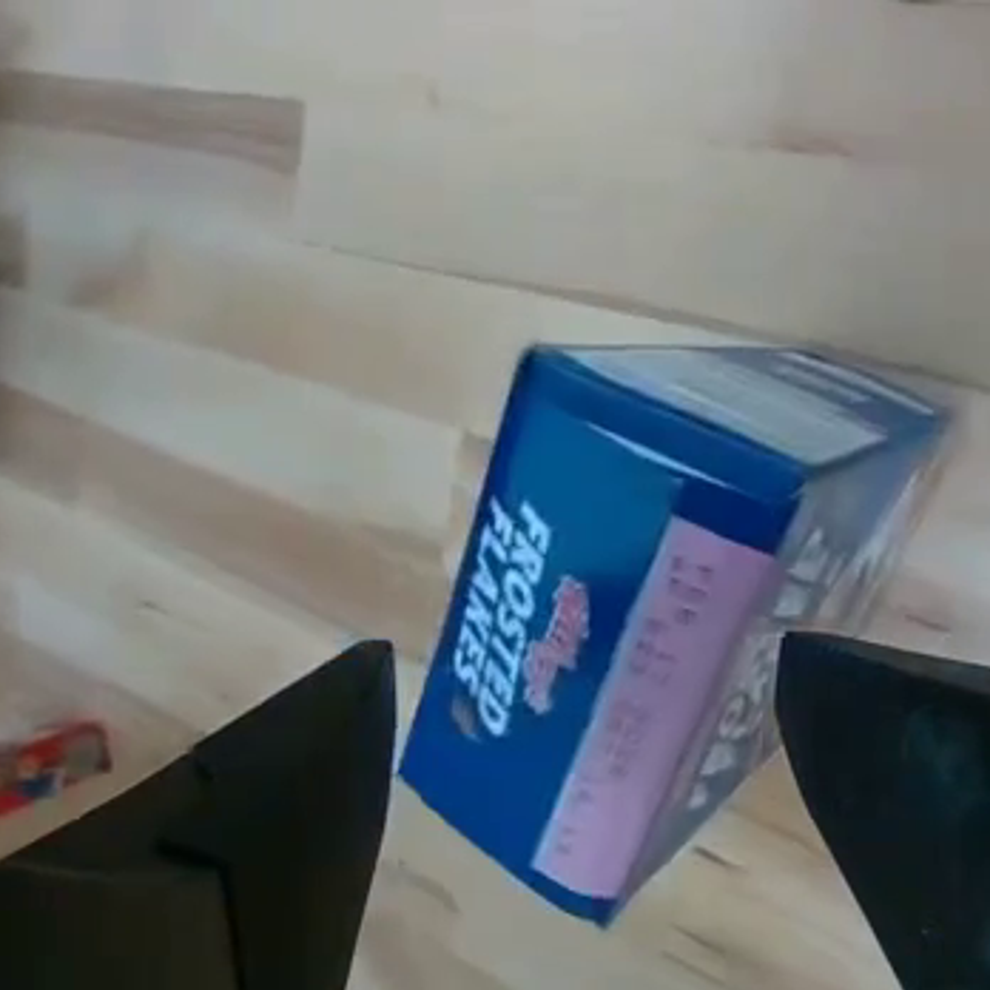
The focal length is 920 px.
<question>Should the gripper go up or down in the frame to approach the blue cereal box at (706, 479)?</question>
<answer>Up.</answer>
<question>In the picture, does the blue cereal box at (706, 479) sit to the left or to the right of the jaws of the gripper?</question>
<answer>Right.</answer>
